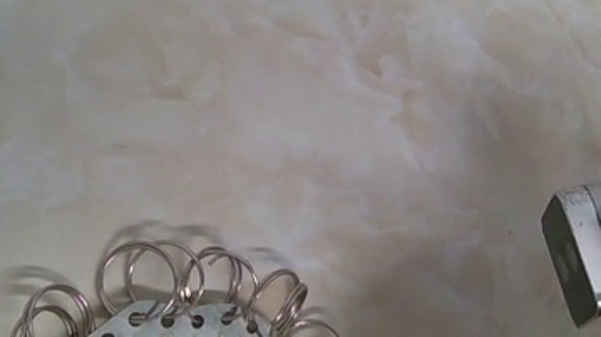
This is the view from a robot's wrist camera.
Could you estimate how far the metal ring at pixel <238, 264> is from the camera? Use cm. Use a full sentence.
The scene depth at the metal ring at pixel <238, 264> is 21.4 cm.
